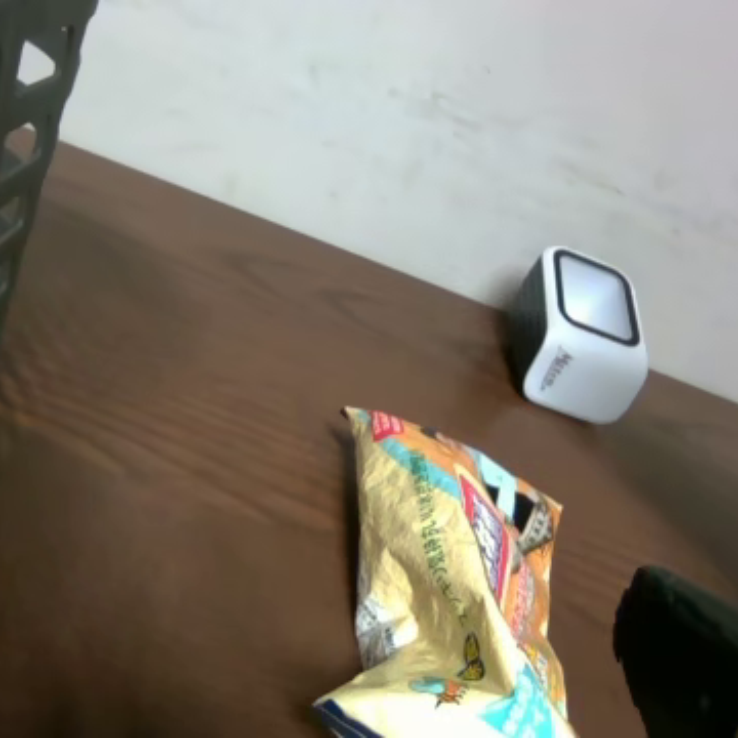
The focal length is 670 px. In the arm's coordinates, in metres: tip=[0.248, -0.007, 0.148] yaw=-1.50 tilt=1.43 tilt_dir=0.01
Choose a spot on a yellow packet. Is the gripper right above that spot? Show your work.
Yellow packet: pixel (460, 677)
Where the gripper would land: below the image
Gap right in the image ≈ 0.097 m
Gap up in the image ≈ 0.062 m
Image right, in the arm's axes = (cos(yaw), sin(yaw)) = (cos(-1.50), sin(-1.50)) = (0.071, -0.997)
Image up, in the arm's axes = (-sin(yaw), cos(yaw)) = (0.997, 0.071)
Move = gap right × image right + gap up × image up = 0.097 × (0.071, -0.997) + 0.062 × (0.997, 0.071) = (0.069, -0.092) m
Goal = tip + move = (0.248, -0.007) + (0.069, -0.092) = (0.317, -0.099) m
Distance to move = √(0.069² + (-0.092)²) = 0.115 m
Lined up (within 0.02 m)? 0.115 ≥ 0.02, so no
